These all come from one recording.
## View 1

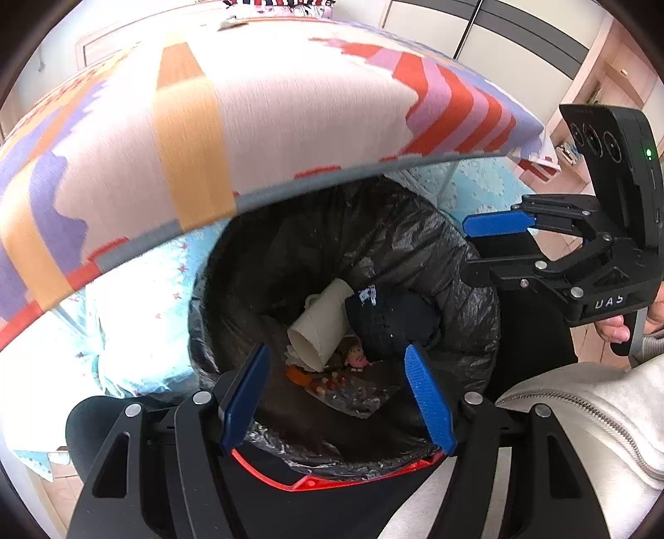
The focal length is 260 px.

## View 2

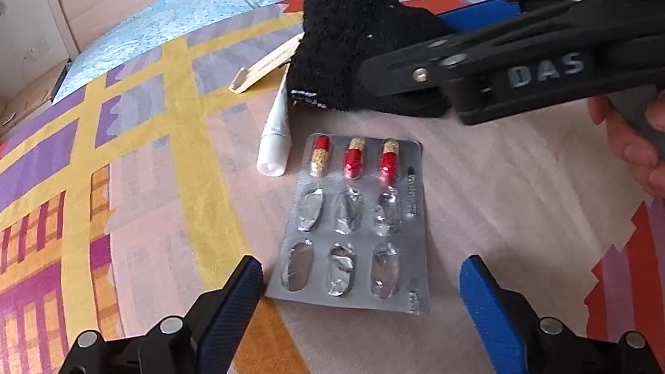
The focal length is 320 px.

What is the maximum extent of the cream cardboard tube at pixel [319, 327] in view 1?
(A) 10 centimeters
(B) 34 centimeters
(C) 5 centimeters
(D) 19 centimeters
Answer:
A
